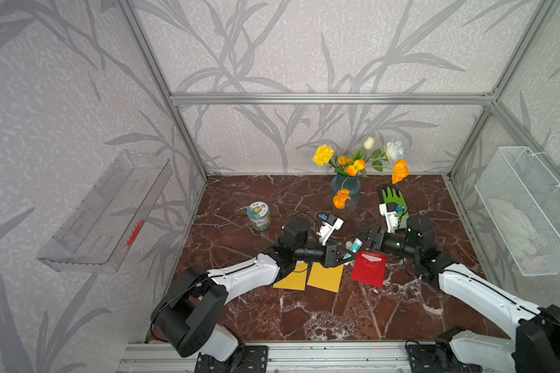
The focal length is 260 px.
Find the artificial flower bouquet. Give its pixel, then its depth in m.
(393, 157), 0.832 m
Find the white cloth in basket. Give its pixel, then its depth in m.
(514, 226), 0.783 m
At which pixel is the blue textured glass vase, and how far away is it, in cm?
(352, 183), 101.4 cm
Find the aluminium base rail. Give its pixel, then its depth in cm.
(132, 360), 76.2 cm
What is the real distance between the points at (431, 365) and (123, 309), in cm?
90.3
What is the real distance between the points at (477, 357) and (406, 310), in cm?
27.9
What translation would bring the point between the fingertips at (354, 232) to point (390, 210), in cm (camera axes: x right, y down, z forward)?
9.8, -7.0, -4.1
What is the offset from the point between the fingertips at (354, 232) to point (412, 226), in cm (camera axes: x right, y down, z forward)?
12.0, -3.6, -15.4
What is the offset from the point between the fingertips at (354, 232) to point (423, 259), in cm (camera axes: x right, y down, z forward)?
15.4, 4.9, -13.8
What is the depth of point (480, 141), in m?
1.081
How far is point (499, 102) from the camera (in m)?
0.953
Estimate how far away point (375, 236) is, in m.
0.708
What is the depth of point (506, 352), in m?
0.494
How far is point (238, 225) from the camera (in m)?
1.056
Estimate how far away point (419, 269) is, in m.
0.627
